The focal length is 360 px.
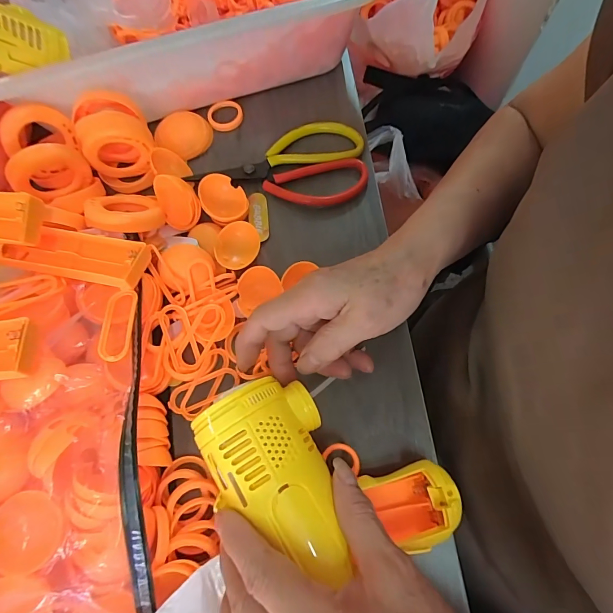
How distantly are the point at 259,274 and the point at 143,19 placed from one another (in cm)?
28.7

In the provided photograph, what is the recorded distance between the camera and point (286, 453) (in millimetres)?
192

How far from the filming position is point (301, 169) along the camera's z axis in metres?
0.328

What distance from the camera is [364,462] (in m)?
0.253

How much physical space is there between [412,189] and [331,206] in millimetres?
209

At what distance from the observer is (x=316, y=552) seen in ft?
0.580

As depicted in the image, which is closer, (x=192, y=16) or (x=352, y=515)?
(x=352, y=515)

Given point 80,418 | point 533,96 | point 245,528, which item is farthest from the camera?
point 533,96

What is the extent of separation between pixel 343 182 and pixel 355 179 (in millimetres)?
11

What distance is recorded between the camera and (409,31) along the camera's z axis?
49.9cm

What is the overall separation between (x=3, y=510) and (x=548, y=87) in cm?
43.0

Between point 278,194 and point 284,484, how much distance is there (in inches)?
9.47

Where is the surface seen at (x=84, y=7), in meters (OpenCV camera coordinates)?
(-0.213, -0.286, 0.345)

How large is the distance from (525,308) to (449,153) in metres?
0.464

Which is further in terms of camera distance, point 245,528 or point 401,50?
point 401,50

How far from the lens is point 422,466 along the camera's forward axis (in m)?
0.224

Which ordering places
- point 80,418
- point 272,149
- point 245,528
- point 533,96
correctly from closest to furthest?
1. point 245,528
2. point 80,418
3. point 533,96
4. point 272,149

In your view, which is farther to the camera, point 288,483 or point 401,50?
point 401,50

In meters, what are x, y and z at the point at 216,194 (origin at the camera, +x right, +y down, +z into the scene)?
(-0.079, -0.098, 0.314)

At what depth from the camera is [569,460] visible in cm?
15.9

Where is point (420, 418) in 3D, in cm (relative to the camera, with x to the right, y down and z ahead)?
(8.3, 8.2, 26.3)

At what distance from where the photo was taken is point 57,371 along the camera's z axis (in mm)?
226

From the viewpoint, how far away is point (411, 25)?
495mm
